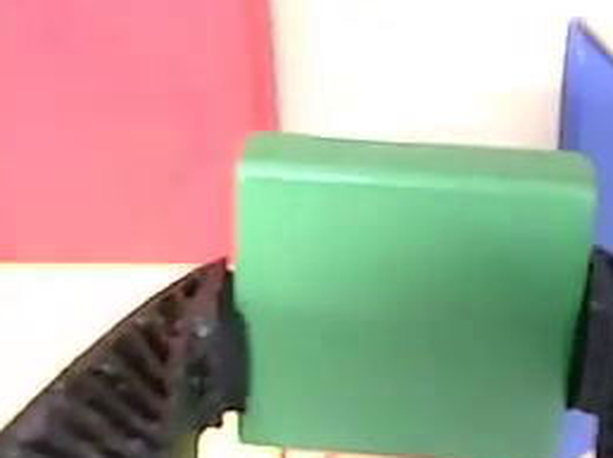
how far past the green square near (412, 297) is point (219, 167), depth-wise
=> 0.022 m more distance.
how far past point (507, 186) is the red triangle near (91, 53), depth-wise
=> 0.021 m more distance.
What distance separates point (264, 285) from the camera?
=> Approximately 0.119 m.
the camera and point (454, 414) less than 0.2 m apart?
=> Yep.
What distance is there between point (507, 186) and the red triangle near (91, 53)?
=> Around 0.054 m, point to point.
